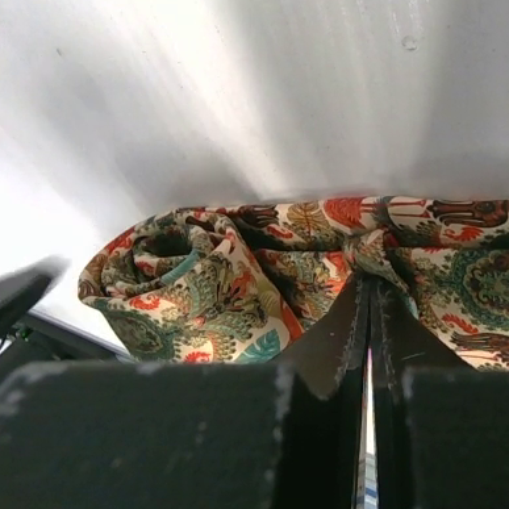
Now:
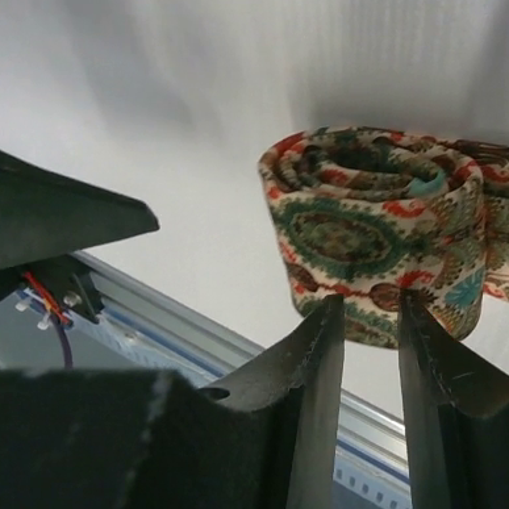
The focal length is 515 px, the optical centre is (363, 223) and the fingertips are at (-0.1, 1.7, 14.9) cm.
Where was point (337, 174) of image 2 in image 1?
[144, 264]
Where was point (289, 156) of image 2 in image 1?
[116, 254]
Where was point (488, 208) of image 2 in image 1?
[280, 266]
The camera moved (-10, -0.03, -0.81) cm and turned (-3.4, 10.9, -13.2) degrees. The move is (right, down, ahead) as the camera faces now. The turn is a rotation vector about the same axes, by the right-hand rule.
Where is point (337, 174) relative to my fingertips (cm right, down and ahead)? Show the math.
In image 1: (144, 264)
Lens distortion: small
With the camera's turn undone = (144, 264) rotated by (3.4, -10.9, 13.2) degrees = (17, 168)
Parallax in x = 17 - 337 = -320 px
Pixels from centre = 17 - 363 = -346 px
Depth = (focal length · move right - pixels from centre · move ahead) / parallax = (515 · (-10) - (-346) · (-0.81)) / (-320) = (-5150 - 280.26) / (-320) = -5430.26 / (-320) = 17.0 cm
Right of the camera = (x - centre x) · depth / focal length = (337 - 363) · 17.0 / 515 = -0.9 cm
Down from the camera = (y - centre y) · depth / focal length = (174 - 223) · 17.0 / 515 = -1.6 cm
Offset = (right, down, depth) - fingertips = (-0.9, -1.6, 17.0) - (-0.1, 1.7, 14.9) = (-0.8, -3.3, 2.1) cm
If I closed now, would that point be between the fingertips? no
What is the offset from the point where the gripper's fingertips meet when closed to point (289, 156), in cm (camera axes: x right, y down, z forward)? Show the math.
In image 1: (116, 254)
Lens distortion: small
With the camera's turn undone = (116, 254) rotated by (3.4, -10.9, 13.2) degrees = (-15, 149)
Parallax in x = -15 - 289 = -304 px
Pixels from centre = -15 - 363 = -378 px
Depth = (focal length · move right - pixels from centre · move ahead) / parallax = (515 · (-10) - (-378) · (-0.81)) / (-304) = (-5150 - 306.18) / (-304) = -5456.18 / (-304) = 17.9 cm
Right of the camera = (x - centre x) · depth / focal length = (289 - 363) · 17.9 / 515 = -2.6 cm
Down from the camera = (y - centre y) · depth / focal length = (156 - 223) · 17.9 / 515 = -2.3 cm
Offset = (right, down, depth) - fingertips = (-2.6, -2.3, 17.9) - (-0.1, 1.7, 14.9) = (-2.5, -4.0, 3.0) cm
If I closed now, would that point be between the fingertips? no
